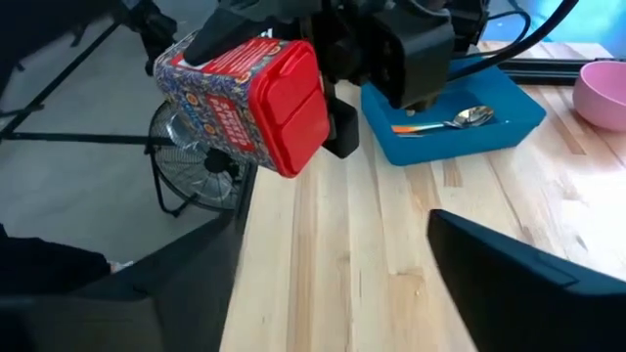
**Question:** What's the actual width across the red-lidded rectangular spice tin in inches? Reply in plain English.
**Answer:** Roughly 2.5 in.

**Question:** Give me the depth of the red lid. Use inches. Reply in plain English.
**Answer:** It's 6.1 in away.

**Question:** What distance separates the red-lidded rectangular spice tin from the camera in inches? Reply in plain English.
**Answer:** 5.7 in, roughly.

